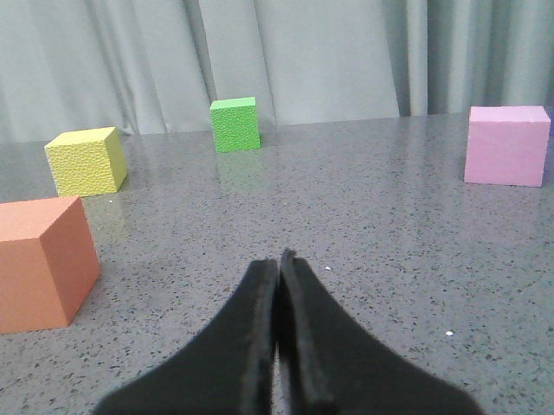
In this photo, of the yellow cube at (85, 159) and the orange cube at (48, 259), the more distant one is the yellow cube.
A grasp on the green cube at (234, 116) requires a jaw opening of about 59 mm.
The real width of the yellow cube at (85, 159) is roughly 78 mm.
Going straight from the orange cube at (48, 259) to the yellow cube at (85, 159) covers 227 mm.
